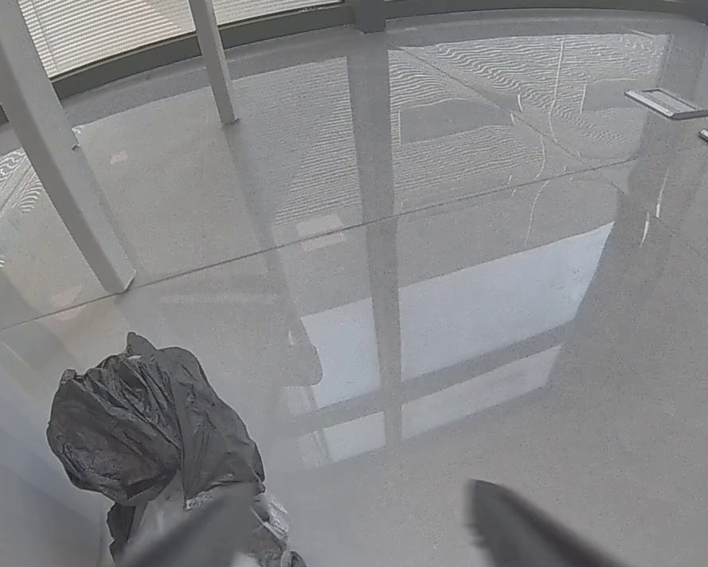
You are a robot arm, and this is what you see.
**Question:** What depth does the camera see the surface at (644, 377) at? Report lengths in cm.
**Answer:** The surface at (644, 377) sits about 24.2 cm away.

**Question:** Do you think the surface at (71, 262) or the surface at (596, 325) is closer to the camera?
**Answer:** The surface at (596, 325), by the look of it.

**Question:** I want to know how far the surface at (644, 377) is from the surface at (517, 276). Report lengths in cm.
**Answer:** Somewhere around 12.5 cm.

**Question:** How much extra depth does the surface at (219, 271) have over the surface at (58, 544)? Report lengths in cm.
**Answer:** Depth difference is 20.6 cm.

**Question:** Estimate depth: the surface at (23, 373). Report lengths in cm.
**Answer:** Close to 29.8 cm.

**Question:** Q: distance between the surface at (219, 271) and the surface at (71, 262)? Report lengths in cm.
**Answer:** Straight line: 19.5 cm.

